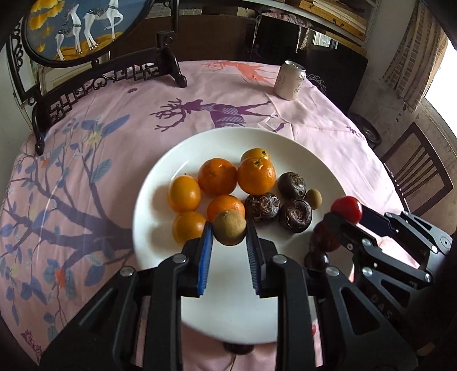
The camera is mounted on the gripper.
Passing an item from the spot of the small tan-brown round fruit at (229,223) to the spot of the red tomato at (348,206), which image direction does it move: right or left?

Right.

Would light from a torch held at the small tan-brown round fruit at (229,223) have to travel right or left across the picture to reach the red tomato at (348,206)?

Right.

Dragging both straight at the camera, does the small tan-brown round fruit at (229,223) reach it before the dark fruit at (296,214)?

Yes.

